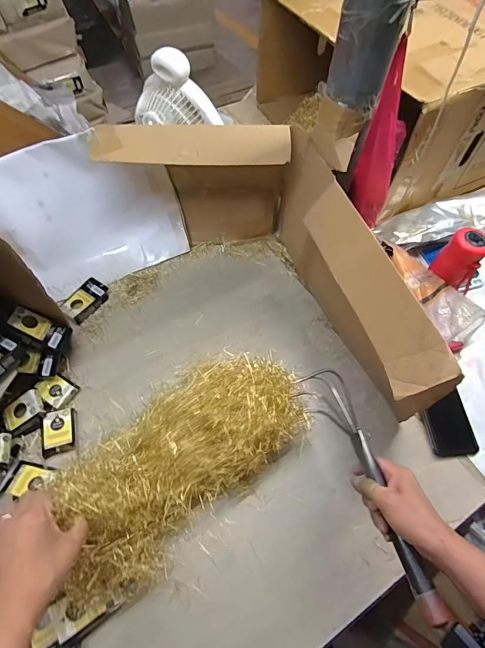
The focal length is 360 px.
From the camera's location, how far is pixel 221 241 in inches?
34.51

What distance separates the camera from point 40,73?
1597mm

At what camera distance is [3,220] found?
74.9 cm

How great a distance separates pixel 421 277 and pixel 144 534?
65.1 centimetres

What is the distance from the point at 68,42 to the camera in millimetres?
1611

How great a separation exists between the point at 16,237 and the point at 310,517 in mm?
790

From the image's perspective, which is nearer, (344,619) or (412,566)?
(412,566)

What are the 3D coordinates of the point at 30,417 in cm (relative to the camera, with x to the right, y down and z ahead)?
(-36.0, 15.8, 61.6)

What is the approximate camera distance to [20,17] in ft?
4.798

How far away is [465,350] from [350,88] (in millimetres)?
528

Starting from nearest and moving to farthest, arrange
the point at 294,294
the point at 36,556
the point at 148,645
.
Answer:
the point at 36,556, the point at 148,645, the point at 294,294

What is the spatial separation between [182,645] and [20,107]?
1.325m

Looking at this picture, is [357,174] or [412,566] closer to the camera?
[412,566]

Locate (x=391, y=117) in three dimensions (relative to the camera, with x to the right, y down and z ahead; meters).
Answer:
(0.253, -0.349, 0.617)

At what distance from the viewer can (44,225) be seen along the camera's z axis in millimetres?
770

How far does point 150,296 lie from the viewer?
791 mm

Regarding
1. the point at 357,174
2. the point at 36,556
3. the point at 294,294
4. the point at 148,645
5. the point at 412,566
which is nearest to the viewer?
the point at 36,556

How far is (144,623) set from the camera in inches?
20.14

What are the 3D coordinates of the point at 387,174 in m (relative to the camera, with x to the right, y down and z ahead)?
(0.275, -0.283, 0.688)

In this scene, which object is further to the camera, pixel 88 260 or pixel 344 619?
pixel 88 260

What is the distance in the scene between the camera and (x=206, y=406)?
0.537 metres

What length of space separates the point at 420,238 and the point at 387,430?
1.435 ft

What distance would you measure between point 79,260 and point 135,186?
8.06 inches
